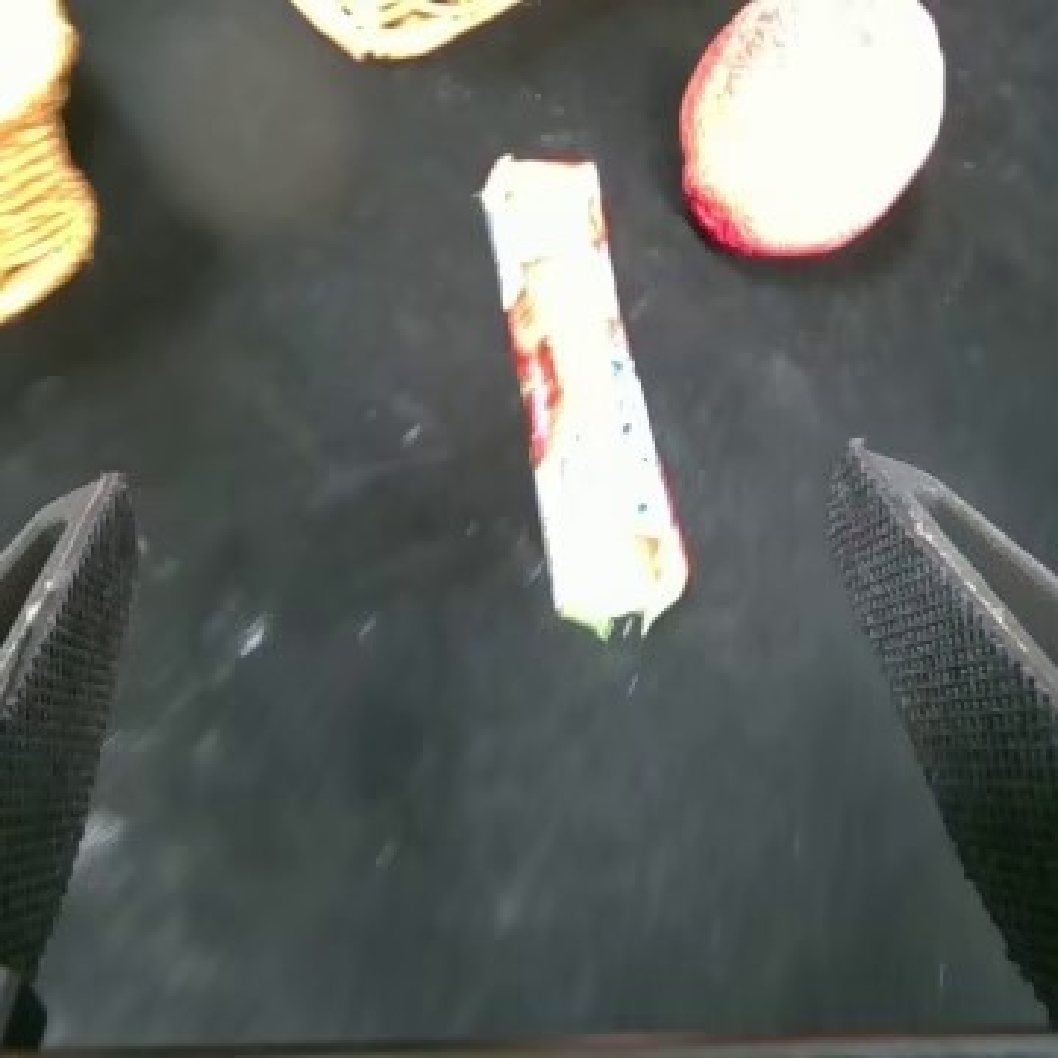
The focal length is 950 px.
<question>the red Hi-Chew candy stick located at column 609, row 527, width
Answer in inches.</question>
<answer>around 1.2 inches</answer>
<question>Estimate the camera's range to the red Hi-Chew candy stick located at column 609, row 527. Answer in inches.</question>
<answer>around 9.3 inches</answer>
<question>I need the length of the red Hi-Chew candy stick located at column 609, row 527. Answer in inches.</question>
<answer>around 5.1 inches</answer>
